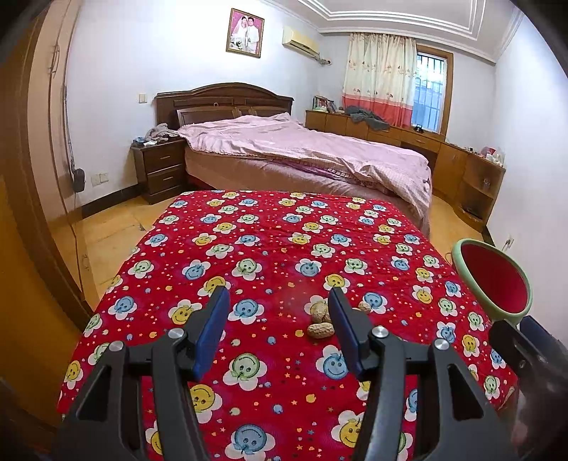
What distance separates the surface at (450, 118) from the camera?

About 223.3 centimetres.

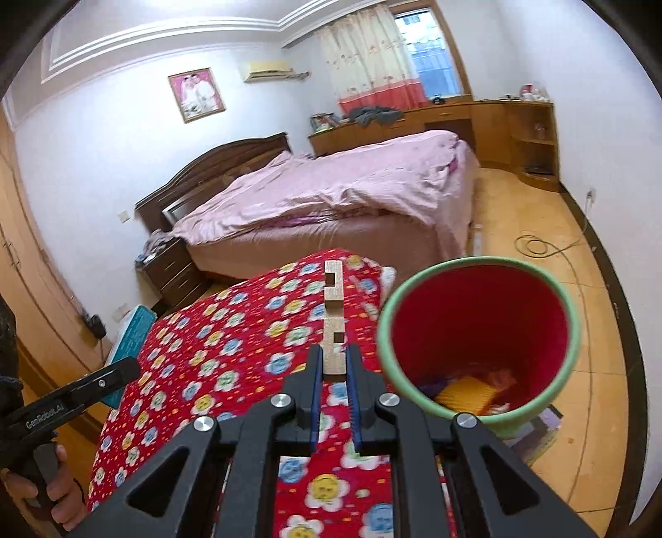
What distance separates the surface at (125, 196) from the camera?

About 156.0 centimetres.

